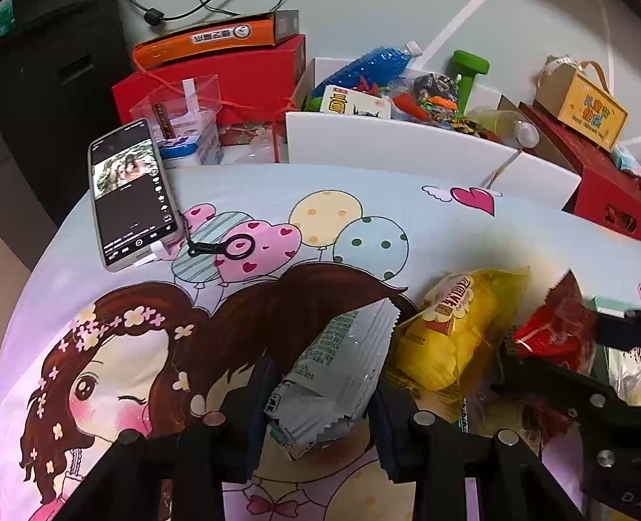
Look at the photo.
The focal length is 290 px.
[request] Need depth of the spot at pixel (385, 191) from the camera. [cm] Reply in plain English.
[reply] The range from the camera to the spot at pixel (385, 191) is 25.8 cm.
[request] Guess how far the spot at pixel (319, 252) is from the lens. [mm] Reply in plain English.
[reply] The range from the camera to the spot at pixel (319, 252) is 211 mm.
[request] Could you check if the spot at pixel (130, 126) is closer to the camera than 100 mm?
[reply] No
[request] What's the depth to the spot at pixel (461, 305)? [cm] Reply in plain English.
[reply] The z-distance from the camera to the spot at pixel (461, 305) is 13.6 cm.
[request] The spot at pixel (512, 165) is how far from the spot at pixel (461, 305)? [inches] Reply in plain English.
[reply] The vector from the spot at pixel (461, 305) to the spot at pixel (512, 165) has a length of 10.5 in.
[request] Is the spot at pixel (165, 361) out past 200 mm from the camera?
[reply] No
